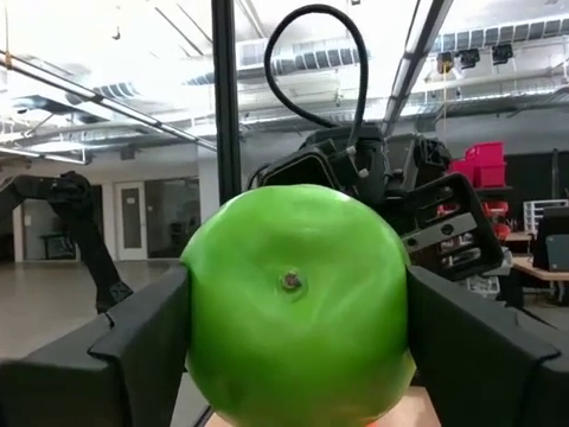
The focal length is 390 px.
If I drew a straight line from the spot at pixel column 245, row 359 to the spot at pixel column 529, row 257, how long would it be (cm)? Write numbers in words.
two hundred fifty-seven centimetres
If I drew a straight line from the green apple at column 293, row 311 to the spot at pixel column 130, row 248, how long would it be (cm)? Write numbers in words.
five hundred sixty-six centimetres
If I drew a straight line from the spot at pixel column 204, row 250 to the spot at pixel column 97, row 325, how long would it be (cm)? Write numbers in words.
four centimetres
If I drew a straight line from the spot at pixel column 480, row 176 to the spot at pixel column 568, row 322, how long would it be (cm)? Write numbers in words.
one hundred ninety-seven centimetres
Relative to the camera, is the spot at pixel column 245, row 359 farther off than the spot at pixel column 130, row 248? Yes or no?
no
